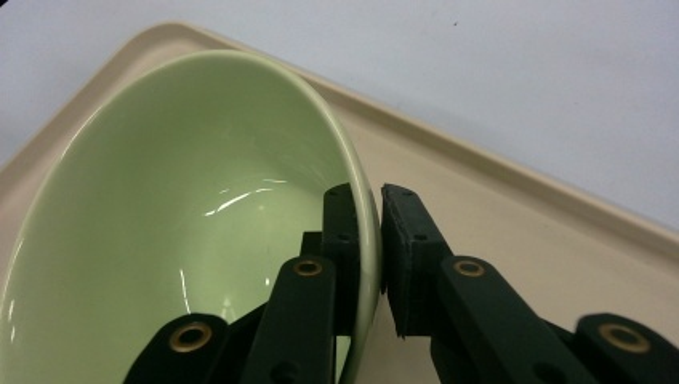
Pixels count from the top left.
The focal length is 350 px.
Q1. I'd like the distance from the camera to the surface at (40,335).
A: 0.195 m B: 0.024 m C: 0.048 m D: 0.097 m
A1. D

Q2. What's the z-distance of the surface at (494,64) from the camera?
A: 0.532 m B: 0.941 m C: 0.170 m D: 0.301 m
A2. C

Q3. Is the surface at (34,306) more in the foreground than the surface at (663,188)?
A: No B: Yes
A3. B

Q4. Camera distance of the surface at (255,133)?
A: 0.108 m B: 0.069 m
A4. A

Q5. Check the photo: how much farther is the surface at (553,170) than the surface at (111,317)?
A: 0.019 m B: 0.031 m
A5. B

